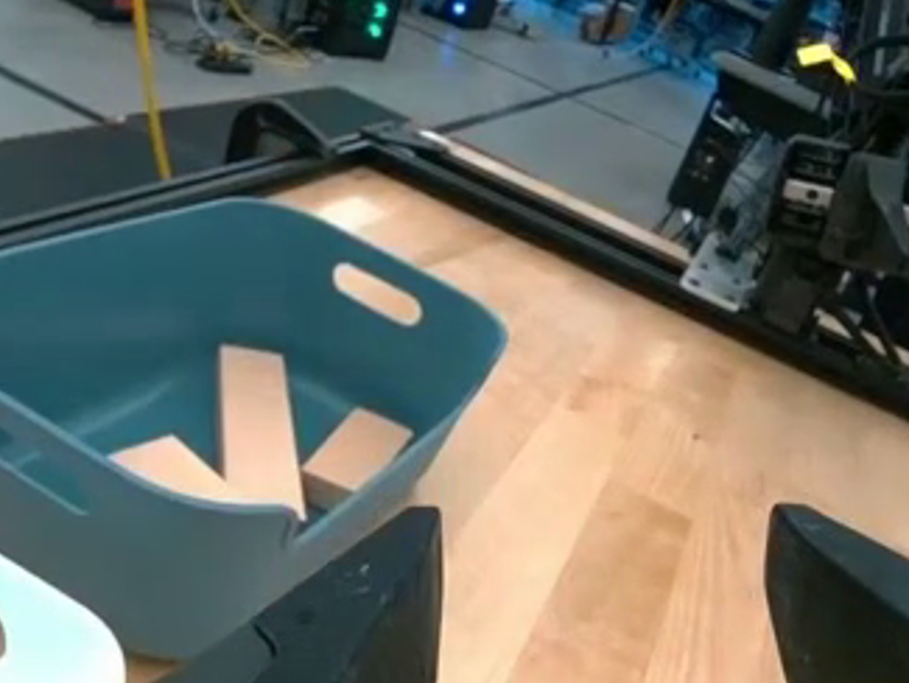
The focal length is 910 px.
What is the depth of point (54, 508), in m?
0.25
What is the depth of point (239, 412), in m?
0.38
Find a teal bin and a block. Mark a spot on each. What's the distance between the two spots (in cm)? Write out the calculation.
Teal bin: at (62, 334), depth ≈ 34.1 cm
Block: at (261, 463), depth ≈ 35.6 cm
Difference across the image ≈ 8.7 cm
Depth difference = 35.6 - 34.1 = 1.5 cm
Straight-line distance = sqrt(difference across the image^2 + depth difference^2) = sqrt(8.7^2 + 1.5^2) = 8.8 cm
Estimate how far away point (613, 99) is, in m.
4.81
